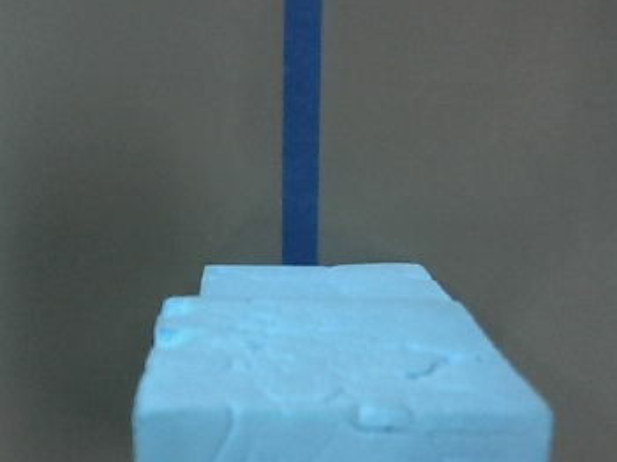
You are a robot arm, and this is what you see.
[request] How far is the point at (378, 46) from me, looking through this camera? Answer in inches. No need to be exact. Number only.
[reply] 9
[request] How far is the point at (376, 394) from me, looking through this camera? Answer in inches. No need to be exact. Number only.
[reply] 5
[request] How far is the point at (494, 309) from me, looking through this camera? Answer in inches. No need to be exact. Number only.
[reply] 9
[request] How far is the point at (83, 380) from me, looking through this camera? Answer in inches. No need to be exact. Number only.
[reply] 9
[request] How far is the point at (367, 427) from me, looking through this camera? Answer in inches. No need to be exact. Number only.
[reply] 5
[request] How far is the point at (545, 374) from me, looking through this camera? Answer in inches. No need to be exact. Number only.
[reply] 10
